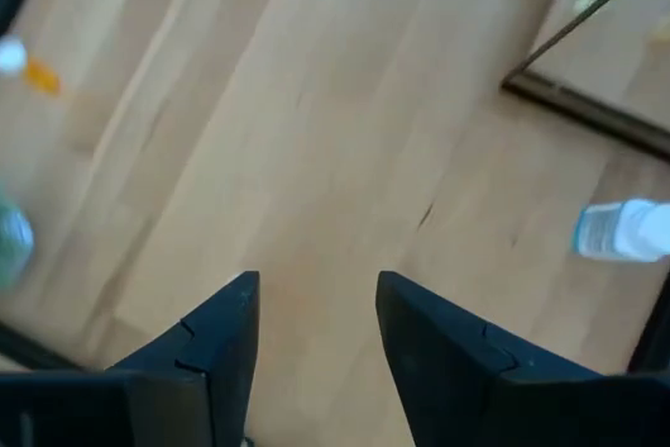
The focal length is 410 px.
Sweeping your gaze down the frame from its upper edge, which would you notice first, the white-capped bottle at (x=627, y=231) or the white cap at (x=10, y=50)?

The white cap

Is the right half of the image free of the white-capped bottle at (x=627, y=231)?

No

When the white cap at (x=10, y=50) is spotted before the white-capped bottle at (x=627, y=231) during a straight side-to-side glance across the photo, toward which side, left or right, is the glance moving?

Right

Which of left or right would make the claim 'the white cap at (x=10, y=50) isn't on the gripper's ___' a lie, judging by the camera view?

Left

